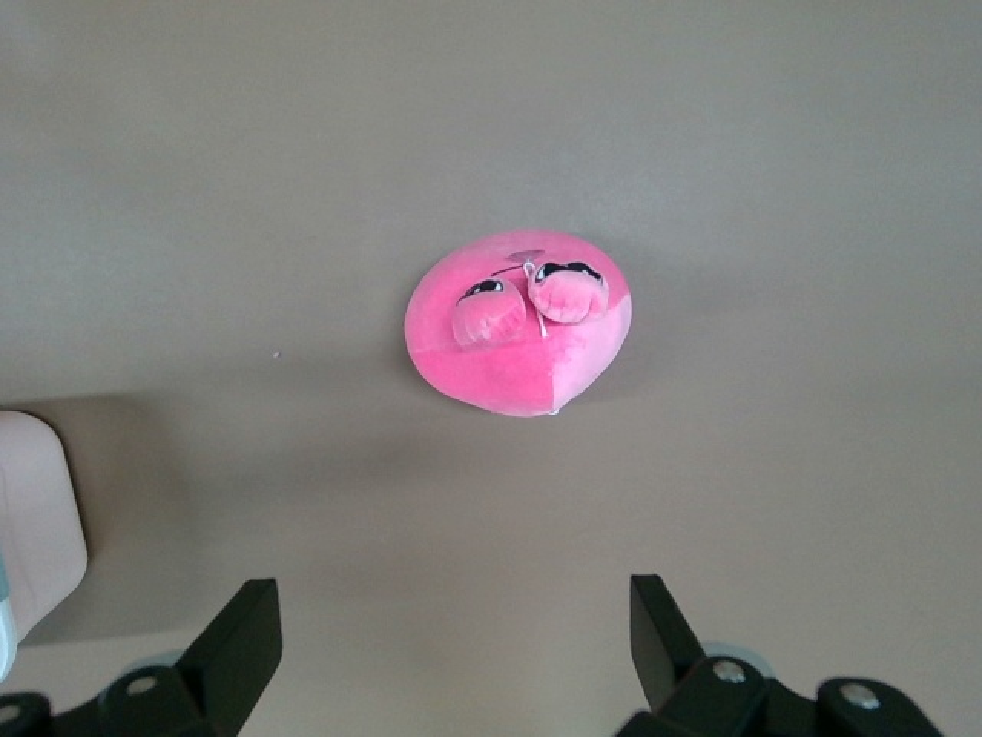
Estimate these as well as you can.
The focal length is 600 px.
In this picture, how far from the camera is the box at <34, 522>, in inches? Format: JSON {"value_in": 20.7}
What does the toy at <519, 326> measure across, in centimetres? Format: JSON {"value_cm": 17.7}
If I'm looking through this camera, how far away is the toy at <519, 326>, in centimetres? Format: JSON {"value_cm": 38.8}
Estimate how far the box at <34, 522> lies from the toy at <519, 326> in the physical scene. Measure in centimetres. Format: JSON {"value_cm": 47.7}
